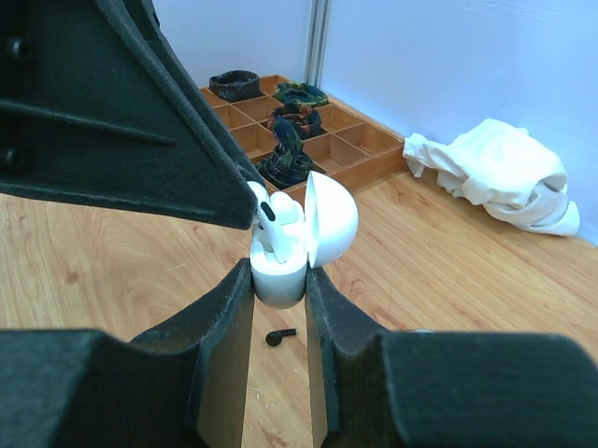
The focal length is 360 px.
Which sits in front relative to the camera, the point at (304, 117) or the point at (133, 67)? The point at (133, 67)
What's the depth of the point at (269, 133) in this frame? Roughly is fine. 0.56 m
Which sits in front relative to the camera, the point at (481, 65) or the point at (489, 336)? The point at (489, 336)
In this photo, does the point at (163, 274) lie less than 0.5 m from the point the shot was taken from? Yep
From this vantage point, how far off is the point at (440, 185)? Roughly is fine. 0.56 m
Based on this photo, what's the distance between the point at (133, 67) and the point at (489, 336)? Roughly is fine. 0.11 m
